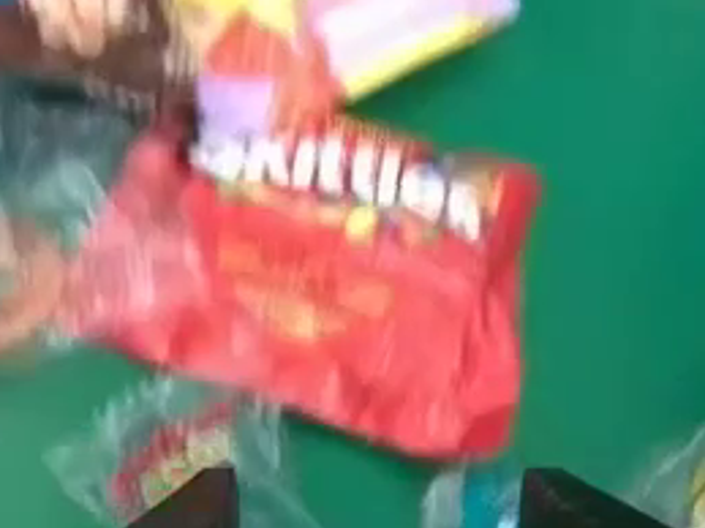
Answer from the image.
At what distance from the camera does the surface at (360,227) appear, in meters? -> 0.166
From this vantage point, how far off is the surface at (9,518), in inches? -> 5.2
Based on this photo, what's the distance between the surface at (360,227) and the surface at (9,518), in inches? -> 3.2
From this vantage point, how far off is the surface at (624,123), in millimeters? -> 216
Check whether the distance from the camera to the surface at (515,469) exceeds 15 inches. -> No
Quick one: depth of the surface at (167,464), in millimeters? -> 139
